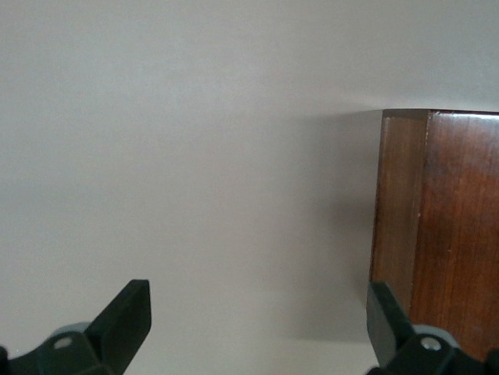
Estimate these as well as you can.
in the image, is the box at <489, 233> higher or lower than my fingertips Higher.
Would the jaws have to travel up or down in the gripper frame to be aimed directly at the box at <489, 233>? Down.
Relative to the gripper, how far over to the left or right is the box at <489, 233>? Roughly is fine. 24 cm to the right.
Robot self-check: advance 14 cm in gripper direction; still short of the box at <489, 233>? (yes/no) Yes.
